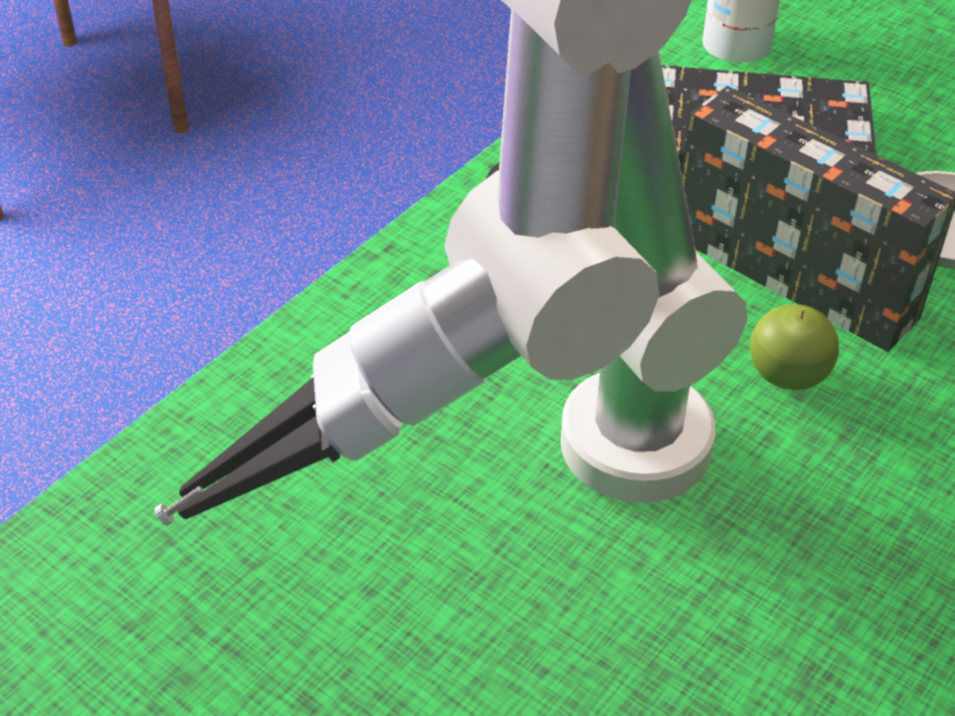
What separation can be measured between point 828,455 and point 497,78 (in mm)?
1731

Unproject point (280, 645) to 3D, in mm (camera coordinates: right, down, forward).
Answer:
(-143, 208, 1049)

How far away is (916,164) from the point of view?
1.458 meters

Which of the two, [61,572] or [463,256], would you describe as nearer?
[463,256]

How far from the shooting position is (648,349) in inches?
40.02

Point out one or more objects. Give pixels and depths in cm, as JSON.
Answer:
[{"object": "bolt", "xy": [168, 512], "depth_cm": 95.4}]

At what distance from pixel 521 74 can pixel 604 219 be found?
9.9 cm

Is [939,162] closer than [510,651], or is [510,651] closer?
[510,651]

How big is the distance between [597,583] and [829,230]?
37.8 cm

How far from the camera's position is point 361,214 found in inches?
98.03

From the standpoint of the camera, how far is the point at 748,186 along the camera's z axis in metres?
1.272

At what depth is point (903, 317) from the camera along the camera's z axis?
1.250m

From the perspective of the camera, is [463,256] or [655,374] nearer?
[463,256]

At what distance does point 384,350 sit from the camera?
882 mm

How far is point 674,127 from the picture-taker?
1.441 m

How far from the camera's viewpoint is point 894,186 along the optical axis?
3.941 ft

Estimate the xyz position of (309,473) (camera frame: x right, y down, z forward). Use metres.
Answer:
(-0.135, 0.093, 1.164)

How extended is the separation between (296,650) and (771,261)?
0.557 meters
